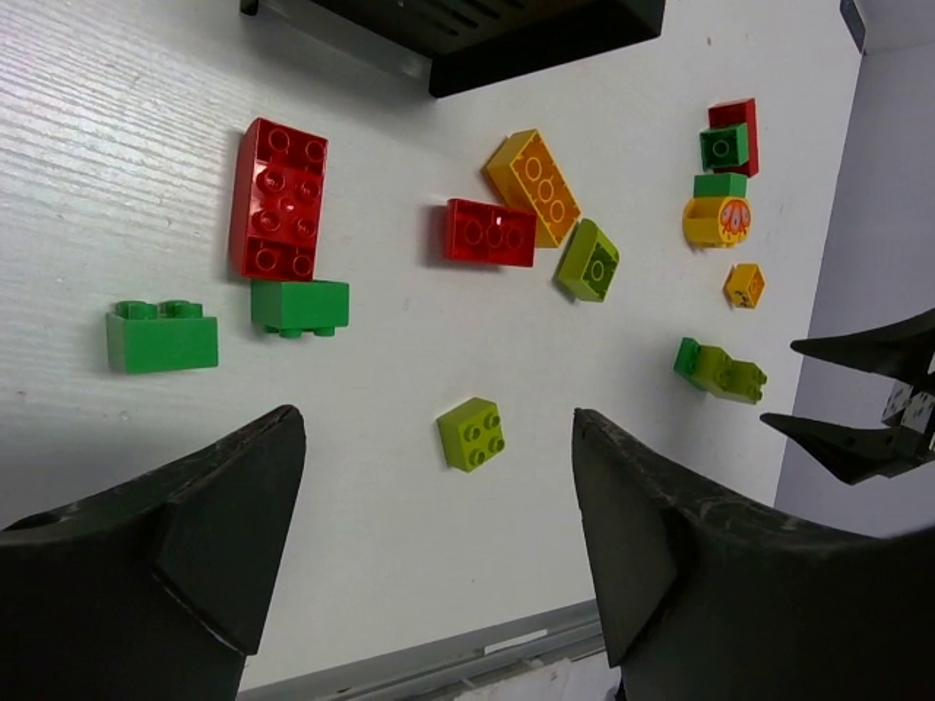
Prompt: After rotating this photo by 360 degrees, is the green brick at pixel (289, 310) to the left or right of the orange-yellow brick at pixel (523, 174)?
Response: left

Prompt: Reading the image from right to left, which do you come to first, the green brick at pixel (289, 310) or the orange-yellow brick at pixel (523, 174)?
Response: the orange-yellow brick

